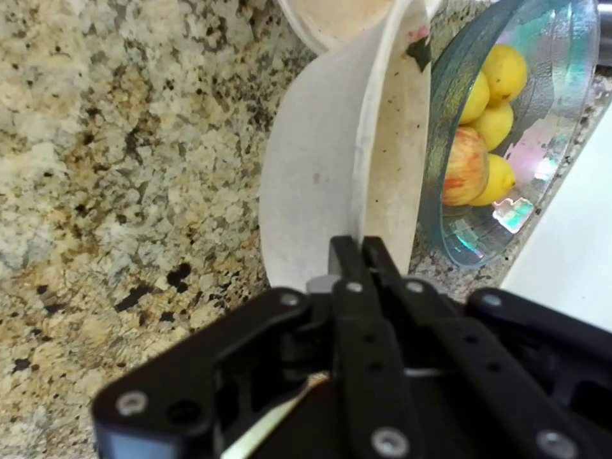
Distance of pixel 591,106 from the lens in cm?
I'd say 62.5 cm.
how far away is pixel 591,106 from pixel 523,245
(Unit: cm)
Somewhere around 19.6 cm.
From where this photo was taken, how far away is pixel 523,245 in cm?
Estimated at 67.2 cm.
Need depth of pixel 287,354 from the camera. (Unit: cm)
I'd say 12.2 cm.
Camera distance of pixel 184,229 in cm?
I'd say 36.9 cm.
What distance is pixel 182,132 from the camera at in cm?
Roughly 33.5 cm.
Report the depth value at pixel 271,74. (Unit: cm)
Approximately 37.3 cm.
How far do you reckon pixel 25,273 is from pixel 287,354 in cm?
About 24.6 cm, straight-line.
